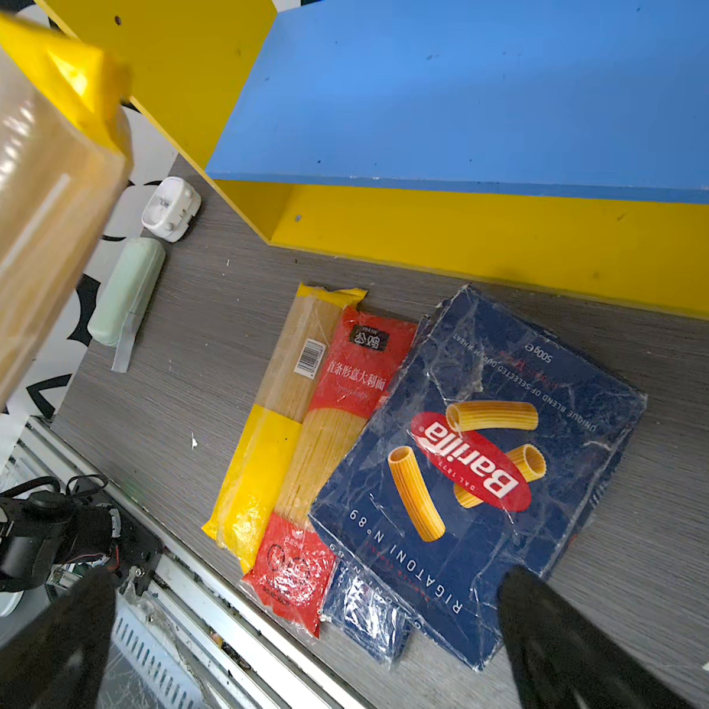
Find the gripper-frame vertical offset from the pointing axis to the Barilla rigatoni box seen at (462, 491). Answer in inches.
down: 4.3 inches
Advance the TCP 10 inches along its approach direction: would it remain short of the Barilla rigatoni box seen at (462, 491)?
nope
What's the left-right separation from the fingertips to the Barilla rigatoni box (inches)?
right: 4.2 inches
